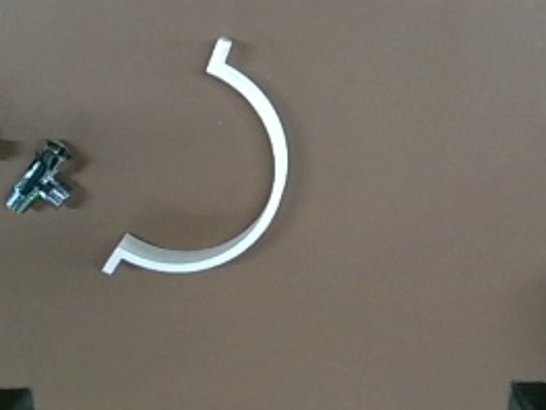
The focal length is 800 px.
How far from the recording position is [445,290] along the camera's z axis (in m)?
0.614

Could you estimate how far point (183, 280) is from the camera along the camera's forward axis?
0.630 m

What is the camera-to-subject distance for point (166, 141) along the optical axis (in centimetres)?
60.2

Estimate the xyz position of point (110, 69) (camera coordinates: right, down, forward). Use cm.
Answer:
(-11.9, -10.0, 59.2)

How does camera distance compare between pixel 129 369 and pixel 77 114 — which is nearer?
pixel 77 114

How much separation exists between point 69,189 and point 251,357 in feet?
0.621

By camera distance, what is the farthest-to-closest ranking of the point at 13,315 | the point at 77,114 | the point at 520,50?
the point at 13,315 → the point at 77,114 → the point at 520,50

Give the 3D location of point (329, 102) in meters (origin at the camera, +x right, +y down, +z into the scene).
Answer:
(0.042, -0.075, 0.583)

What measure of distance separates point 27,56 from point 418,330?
35.8 cm

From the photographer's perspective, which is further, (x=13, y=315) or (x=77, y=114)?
(x=13, y=315)

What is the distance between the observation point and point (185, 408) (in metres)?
0.658

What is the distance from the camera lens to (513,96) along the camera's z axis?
1.869 feet

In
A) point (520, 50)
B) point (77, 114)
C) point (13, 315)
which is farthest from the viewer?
point (13, 315)

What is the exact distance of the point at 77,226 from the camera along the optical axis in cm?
62.6

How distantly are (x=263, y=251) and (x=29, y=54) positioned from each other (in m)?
0.227

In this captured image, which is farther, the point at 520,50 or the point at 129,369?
the point at 129,369

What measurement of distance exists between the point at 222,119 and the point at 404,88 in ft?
0.445

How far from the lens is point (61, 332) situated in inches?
25.59

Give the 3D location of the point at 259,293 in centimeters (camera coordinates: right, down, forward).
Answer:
(-0.9, 6.5, 62.7)

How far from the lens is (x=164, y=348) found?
2.119 feet

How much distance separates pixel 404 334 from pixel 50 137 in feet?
1.004

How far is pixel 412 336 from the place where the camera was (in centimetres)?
62.6

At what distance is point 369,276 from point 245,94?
0.167 m
